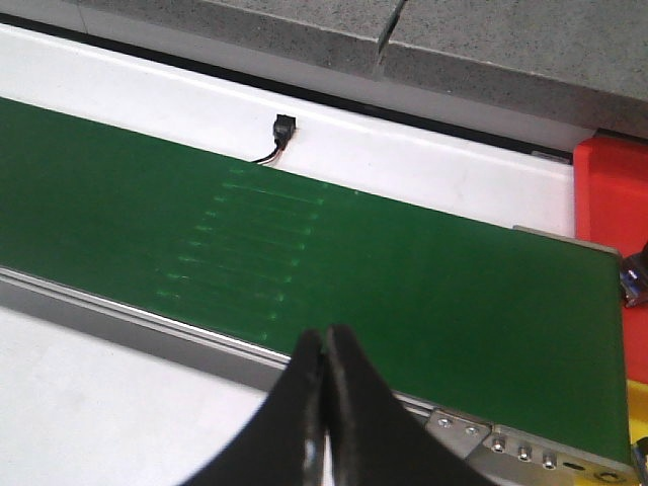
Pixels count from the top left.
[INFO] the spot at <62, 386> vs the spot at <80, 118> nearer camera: spot at <62, 386>
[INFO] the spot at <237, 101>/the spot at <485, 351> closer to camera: spot at <485, 351>
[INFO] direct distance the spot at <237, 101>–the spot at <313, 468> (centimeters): 53.2
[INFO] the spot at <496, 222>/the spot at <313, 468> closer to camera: spot at <313, 468>
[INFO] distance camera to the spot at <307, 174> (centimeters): 49.4
